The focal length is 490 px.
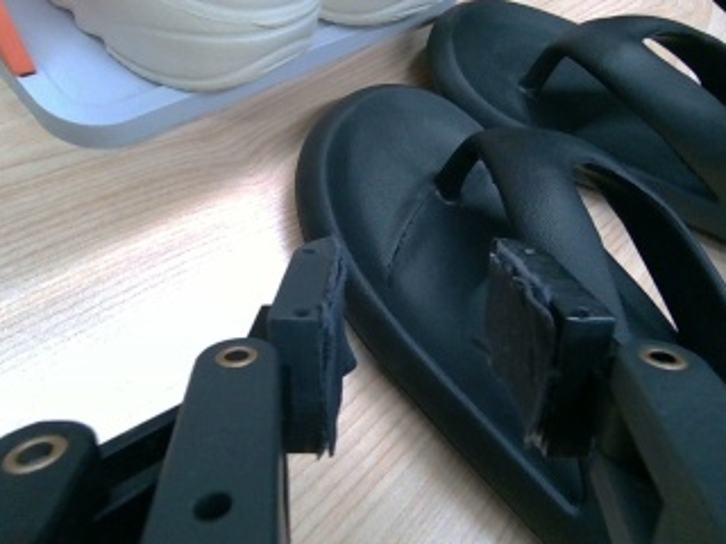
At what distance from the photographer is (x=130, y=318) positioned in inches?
6.20

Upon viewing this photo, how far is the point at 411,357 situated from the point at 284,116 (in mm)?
119

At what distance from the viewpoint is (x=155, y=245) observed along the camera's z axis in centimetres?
17.0

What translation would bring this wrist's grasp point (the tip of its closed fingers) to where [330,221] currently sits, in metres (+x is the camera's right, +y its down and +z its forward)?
(-0.023, -0.021, 0.068)

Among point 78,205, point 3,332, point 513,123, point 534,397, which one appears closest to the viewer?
point 534,397

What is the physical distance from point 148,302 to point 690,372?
0.15 metres

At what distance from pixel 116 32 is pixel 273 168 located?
0.235 feet

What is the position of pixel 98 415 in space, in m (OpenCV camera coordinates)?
(-0.077, 0.042, 0.143)

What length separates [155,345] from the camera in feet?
0.51

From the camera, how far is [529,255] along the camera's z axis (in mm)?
99

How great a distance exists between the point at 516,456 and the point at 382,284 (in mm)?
71

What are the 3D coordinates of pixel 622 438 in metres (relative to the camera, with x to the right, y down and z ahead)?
(0.038, 0.024, 0.071)

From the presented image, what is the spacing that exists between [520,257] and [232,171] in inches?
5.18

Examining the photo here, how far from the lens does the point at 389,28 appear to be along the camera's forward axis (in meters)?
0.25

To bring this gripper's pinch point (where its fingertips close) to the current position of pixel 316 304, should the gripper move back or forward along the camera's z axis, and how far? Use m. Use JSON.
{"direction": "back", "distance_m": 0.030}

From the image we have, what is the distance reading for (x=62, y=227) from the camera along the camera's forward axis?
6.40 inches

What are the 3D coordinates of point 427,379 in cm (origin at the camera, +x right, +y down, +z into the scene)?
(2.2, 3.6, 16.3)

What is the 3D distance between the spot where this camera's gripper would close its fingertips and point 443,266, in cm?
8.1

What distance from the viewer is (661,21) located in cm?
24.7

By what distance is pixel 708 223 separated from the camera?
0.27 meters

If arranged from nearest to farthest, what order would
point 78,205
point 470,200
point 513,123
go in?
point 78,205 < point 470,200 < point 513,123

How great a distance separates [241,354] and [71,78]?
155 millimetres

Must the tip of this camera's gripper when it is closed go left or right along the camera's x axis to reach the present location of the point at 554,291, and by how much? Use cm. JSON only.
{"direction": "right", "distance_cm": 2.1}

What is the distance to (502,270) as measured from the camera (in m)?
0.10

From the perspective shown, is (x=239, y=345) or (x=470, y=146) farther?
(x=470, y=146)

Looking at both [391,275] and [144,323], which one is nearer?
[144,323]

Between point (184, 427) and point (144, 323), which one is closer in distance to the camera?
point (184, 427)
